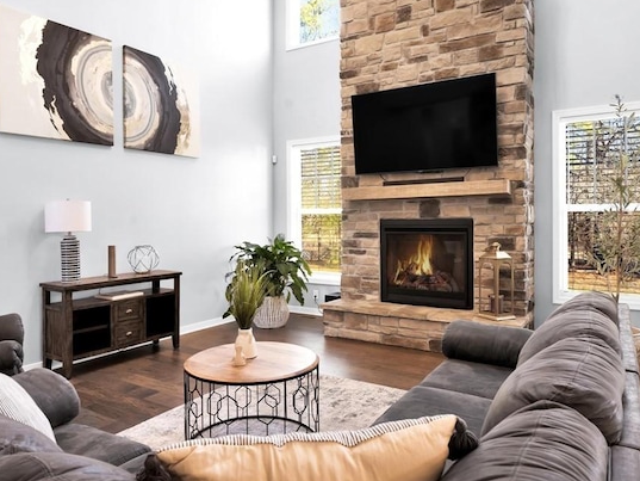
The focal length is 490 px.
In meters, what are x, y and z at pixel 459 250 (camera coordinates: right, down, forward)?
(1.34, 0.09, 4.74)

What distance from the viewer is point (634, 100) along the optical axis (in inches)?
169

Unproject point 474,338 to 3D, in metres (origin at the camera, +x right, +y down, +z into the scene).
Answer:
(0.84, 0.53, 2.68)

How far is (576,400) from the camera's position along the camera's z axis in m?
1.10

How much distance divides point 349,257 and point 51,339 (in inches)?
113

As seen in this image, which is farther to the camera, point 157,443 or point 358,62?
point 358,62

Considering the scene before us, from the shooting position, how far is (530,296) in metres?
4.64

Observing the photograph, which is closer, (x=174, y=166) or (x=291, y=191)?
(x=174, y=166)

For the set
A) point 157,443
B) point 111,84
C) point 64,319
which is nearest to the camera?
point 157,443

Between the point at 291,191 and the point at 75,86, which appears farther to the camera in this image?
the point at 291,191

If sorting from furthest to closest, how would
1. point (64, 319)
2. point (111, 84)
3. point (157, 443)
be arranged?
point (111, 84) → point (64, 319) → point (157, 443)

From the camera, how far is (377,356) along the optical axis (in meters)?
4.34

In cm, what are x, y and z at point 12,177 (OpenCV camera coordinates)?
(-237, -49, 375)

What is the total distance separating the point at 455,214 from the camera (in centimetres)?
470

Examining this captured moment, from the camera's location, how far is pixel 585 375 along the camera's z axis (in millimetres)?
1208

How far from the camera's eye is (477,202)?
4582 mm

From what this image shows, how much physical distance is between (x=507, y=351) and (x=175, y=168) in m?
3.78

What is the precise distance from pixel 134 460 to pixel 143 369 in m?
2.56

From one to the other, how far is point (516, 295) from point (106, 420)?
3.45 m

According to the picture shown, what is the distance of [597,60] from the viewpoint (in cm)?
444

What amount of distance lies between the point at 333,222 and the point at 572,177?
2737 millimetres

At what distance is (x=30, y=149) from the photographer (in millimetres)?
3862

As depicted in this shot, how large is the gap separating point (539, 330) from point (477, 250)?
8.71 ft
